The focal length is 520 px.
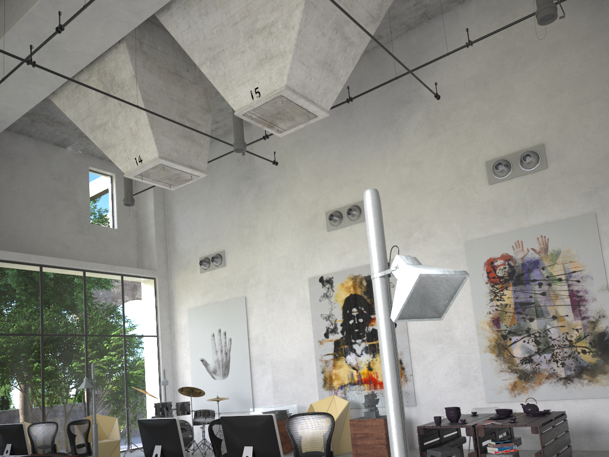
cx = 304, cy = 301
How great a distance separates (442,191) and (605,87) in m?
3.13

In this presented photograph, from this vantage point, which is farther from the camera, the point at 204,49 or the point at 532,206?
the point at 532,206

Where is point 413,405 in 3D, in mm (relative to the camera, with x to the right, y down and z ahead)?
(2159, 2074, 10389)

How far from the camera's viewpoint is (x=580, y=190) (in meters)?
8.82

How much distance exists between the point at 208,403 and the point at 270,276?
4244 millimetres

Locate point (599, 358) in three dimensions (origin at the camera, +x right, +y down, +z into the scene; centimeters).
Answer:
(479, 93, 848)

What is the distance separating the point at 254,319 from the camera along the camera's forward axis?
13750mm

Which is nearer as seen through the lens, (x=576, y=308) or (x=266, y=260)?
(x=576, y=308)

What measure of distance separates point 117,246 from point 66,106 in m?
5.45

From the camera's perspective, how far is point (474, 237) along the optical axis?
9.87m

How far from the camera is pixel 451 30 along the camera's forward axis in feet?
34.1

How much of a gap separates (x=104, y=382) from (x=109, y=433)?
22.3m

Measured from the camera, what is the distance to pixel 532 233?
30.3 feet

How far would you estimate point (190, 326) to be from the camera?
15218 mm

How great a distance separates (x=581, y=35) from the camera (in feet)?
29.4

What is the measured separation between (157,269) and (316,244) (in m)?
5.91

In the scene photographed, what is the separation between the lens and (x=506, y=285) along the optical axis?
9440 millimetres

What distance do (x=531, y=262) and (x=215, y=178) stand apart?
363 inches

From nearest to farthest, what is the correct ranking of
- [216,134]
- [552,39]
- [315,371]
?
[552,39], [315,371], [216,134]

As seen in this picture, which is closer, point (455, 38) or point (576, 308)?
point (576, 308)

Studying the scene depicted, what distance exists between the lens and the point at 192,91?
10.6 m

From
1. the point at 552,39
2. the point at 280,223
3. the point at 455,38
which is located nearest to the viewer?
the point at 552,39

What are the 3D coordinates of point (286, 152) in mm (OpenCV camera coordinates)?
(-446, -3666, 12847)
